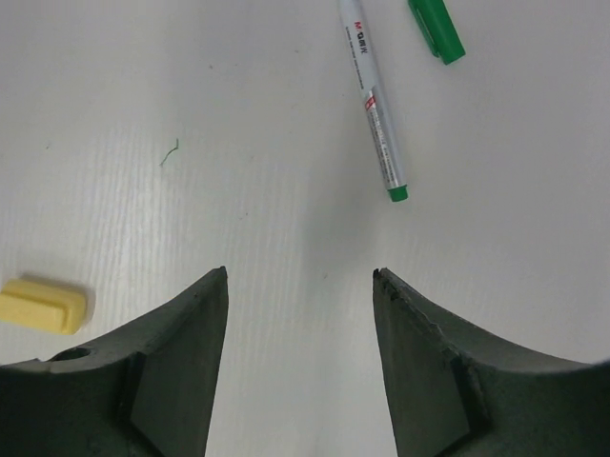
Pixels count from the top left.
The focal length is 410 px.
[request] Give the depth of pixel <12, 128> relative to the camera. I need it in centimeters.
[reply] 21.0 cm
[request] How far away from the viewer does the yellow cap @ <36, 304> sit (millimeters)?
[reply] 211 mm
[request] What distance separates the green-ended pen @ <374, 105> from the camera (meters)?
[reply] 0.210 m
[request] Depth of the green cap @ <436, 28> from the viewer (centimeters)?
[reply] 20.2 cm
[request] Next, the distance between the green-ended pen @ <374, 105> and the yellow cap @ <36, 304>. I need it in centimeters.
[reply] 20.2 cm
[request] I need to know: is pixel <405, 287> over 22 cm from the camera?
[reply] No
